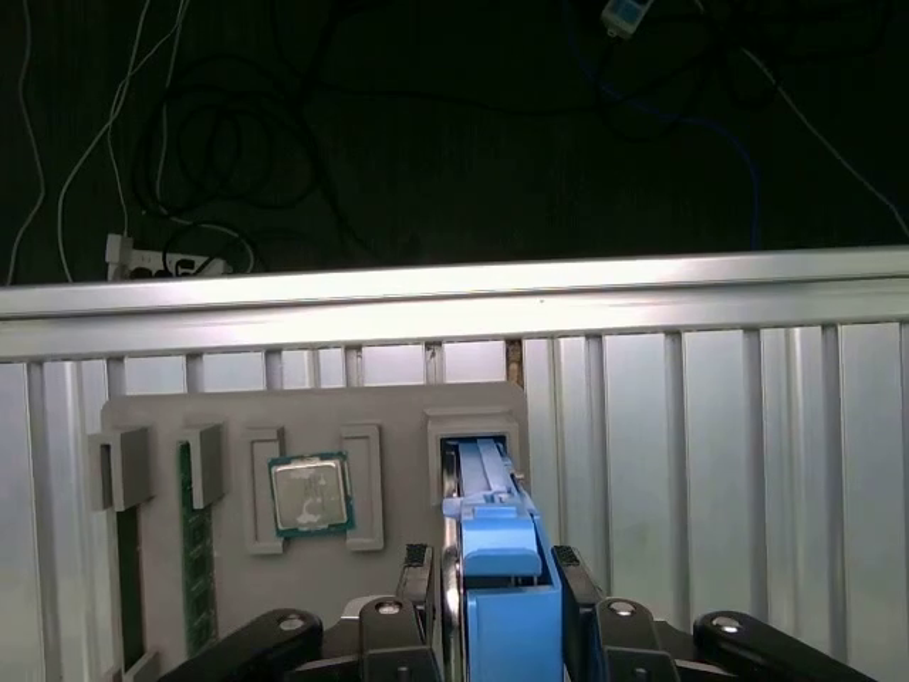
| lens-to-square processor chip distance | 26.0 centimeters. |
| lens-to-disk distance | 17.3 centimeters. |
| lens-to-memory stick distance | 25.6 centimeters. |
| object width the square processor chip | 3.6 centimeters. |
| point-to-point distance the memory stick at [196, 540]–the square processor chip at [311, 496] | 5.6 centimeters. |
